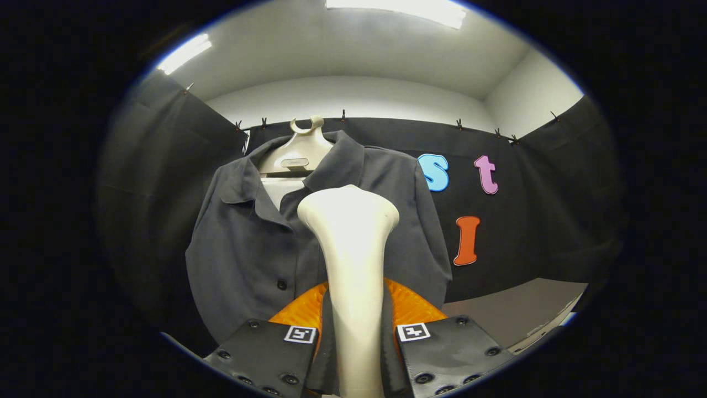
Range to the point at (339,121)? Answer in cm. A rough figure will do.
Depth: 111 cm.
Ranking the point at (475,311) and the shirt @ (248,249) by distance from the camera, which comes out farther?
the point at (475,311)
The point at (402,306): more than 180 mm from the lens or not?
no
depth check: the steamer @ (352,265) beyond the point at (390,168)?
no
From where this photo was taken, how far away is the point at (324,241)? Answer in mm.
I'd estimate 129 mm.
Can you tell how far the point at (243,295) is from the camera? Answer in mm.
Looks like 206 mm.
